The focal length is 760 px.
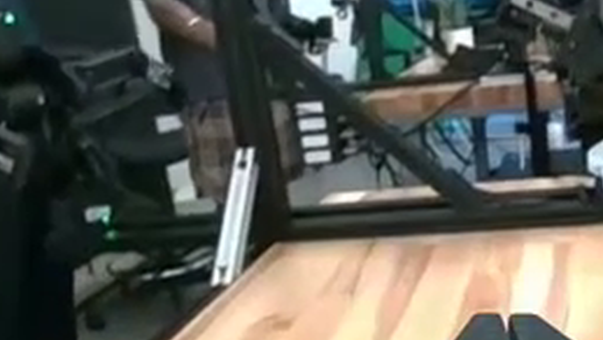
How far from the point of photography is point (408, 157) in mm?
764

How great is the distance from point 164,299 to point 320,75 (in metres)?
2.483

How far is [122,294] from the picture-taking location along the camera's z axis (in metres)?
3.281

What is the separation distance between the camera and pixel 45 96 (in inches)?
34.82

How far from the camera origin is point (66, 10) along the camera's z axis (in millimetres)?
3513

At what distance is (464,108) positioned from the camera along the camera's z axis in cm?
175.3

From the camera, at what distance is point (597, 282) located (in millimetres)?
581

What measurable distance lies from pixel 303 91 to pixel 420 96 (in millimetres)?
1044

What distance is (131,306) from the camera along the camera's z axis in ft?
10.351

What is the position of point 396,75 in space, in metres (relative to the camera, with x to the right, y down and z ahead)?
(0.267, -0.256, 2.078)

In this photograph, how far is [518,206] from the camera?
2.464ft

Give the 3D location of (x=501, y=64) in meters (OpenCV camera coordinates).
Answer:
(0.493, -0.261, 1.827)

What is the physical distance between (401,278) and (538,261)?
12.4 centimetres

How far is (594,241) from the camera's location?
2.220 ft

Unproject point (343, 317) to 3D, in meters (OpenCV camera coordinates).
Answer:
(0.036, 0.119, 0.611)
